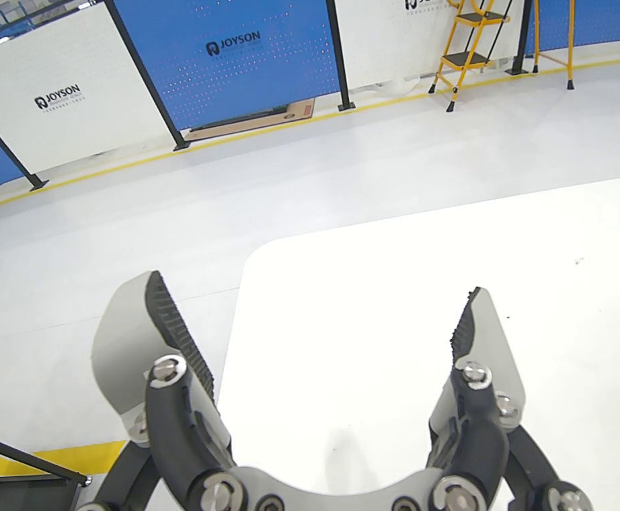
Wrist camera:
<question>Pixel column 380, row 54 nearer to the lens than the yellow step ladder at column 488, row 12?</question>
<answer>no</answer>
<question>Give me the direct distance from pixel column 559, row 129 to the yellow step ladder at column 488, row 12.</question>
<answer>roughly 3 ft</answer>
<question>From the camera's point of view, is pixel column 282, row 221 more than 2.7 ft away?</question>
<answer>yes</answer>
